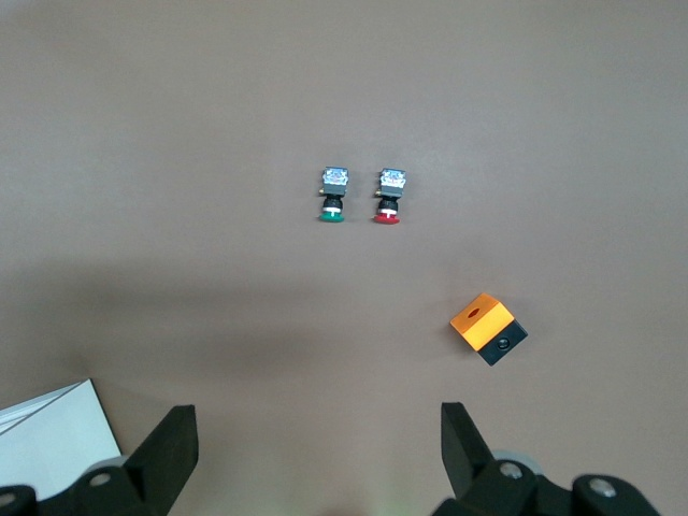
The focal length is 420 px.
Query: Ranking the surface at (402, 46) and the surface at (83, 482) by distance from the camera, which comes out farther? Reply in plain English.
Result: The surface at (402, 46) sits farther back.
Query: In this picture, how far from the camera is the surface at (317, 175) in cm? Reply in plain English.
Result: Roughly 64.0 cm.
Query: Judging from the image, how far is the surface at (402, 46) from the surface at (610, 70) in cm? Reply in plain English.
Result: Looks like 31.6 cm.
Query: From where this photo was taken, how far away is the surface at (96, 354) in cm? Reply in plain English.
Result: Looks like 66.8 cm.
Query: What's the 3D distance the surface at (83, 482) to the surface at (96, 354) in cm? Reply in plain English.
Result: That's roughly 67.0 cm.
